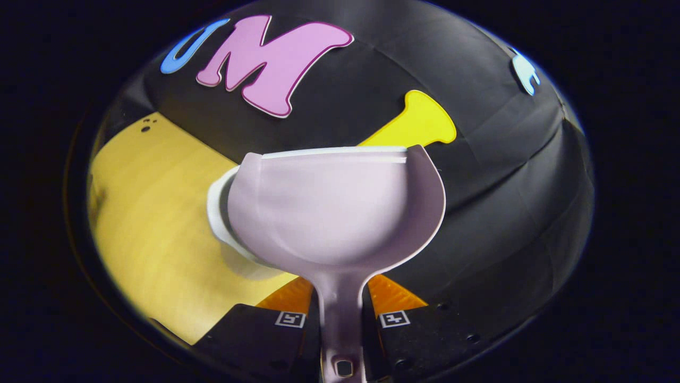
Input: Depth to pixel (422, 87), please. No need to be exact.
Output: around 28 cm
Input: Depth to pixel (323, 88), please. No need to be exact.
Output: around 30 cm
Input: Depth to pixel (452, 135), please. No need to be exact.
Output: around 37 cm
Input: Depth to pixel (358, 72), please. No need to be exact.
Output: around 27 cm
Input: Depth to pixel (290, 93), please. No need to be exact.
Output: around 31 cm
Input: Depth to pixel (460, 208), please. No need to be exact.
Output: around 49 cm
